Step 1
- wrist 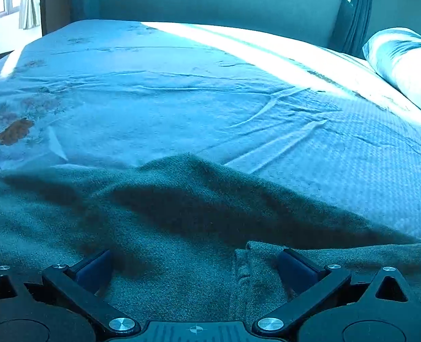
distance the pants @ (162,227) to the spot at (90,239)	0.046 meters.
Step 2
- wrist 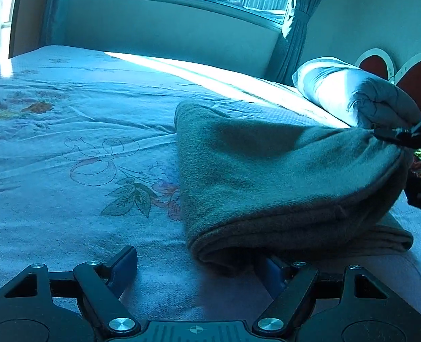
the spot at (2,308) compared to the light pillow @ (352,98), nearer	The spot at (2,308).
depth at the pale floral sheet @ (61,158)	0.235 meters.
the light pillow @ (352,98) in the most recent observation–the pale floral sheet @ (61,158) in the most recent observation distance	0.966 meters.
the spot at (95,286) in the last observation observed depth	0.077 meters.
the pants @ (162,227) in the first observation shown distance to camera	0.150 meters.
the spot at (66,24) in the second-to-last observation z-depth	1.214 meters.
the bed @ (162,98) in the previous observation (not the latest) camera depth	0.323 meters.
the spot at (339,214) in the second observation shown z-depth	0.148 meters.
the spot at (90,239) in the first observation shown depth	0.136 meters.
